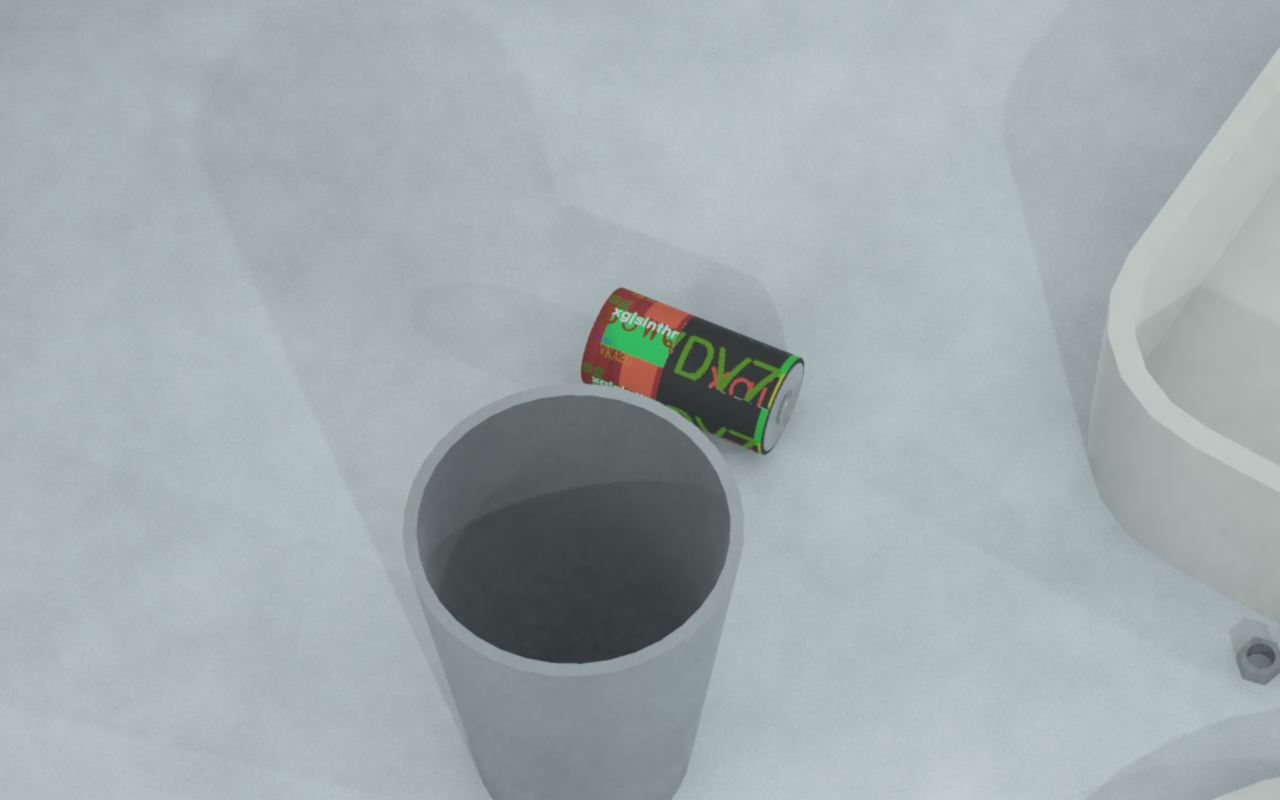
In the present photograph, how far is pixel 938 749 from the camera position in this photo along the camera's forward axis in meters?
0.89

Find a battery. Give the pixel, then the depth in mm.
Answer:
[694, 369], 924 mm

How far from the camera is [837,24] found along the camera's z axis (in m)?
1.01

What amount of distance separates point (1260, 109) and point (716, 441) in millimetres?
158

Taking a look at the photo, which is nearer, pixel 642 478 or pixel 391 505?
pixel 642 478

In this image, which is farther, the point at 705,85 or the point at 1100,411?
the point at 705,85

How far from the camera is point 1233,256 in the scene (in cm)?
96.8

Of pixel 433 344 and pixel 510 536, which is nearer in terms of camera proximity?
pixel 510 536

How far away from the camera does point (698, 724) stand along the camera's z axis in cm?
86.9

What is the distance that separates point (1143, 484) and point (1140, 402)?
1.15 inches

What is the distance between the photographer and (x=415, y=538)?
810mm

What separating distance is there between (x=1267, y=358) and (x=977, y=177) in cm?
9.2

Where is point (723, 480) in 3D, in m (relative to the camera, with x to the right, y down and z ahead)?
(0.018, 0.018, 0.818)

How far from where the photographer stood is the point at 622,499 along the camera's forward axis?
33.70 inches

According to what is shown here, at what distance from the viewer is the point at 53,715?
2.954ft

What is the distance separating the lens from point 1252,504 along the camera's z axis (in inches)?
34.62

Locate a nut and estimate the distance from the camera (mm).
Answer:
(1262, 649), 905 mm

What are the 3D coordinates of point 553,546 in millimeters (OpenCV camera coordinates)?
(-20, 34, 872)

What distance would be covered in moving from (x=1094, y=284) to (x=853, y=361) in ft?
0.22
